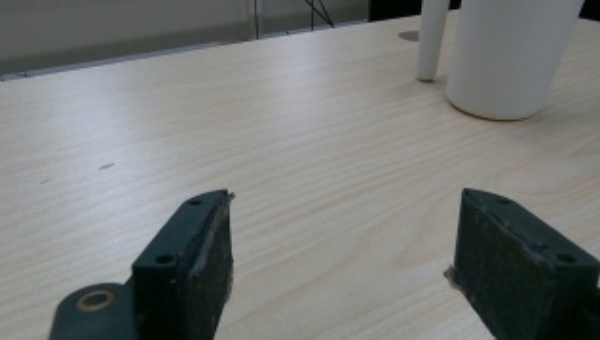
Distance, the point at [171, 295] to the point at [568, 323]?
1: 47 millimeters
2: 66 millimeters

2: 66 millimeters

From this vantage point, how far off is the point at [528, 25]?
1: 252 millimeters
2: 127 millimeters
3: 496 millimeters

1: 252 millimeters

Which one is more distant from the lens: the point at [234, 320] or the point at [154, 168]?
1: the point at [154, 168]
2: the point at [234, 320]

1: the point at [154, 168]

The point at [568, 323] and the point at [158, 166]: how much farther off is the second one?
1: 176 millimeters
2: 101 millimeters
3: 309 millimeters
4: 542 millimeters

1: 176 millimeters

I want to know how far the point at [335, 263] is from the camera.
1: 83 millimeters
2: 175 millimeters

2: 175 millimeters

